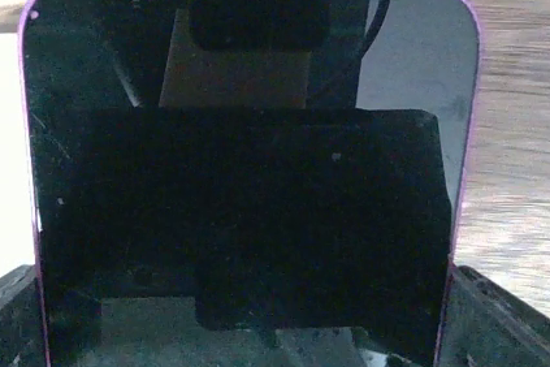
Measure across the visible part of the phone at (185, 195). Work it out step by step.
Physical size: about 6.8 cm
Edges: (35, 195), (459, 195)
Size in the image = 459 - 35 = 424 px
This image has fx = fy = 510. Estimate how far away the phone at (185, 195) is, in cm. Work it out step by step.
Distance from the camera = focal length * physical size / size in the image = 510 * 6.8 / 424 = 8.2 cm
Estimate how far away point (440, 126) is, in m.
0.078
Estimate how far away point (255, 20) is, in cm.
7.5
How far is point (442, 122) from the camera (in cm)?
7.8
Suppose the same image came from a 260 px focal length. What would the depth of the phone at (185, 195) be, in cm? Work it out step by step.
Distance from the camera = focal length * physical size / size in the image = 260 * 6.8 / 424 = 4.2 cm
